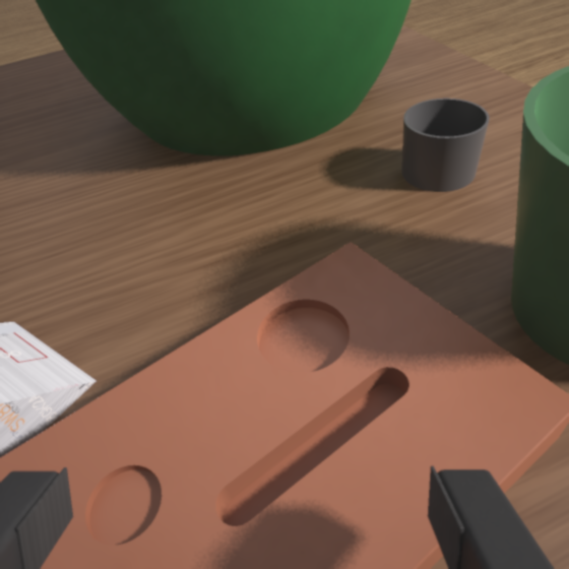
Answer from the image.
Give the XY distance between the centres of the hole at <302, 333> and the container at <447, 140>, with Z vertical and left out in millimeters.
Around 144 mm

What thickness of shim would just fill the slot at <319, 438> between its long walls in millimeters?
Around 12 mm

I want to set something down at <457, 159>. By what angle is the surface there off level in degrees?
Around 88°

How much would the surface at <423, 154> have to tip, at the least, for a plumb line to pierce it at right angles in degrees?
Around 88°

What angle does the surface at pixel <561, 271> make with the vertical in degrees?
Around 10°

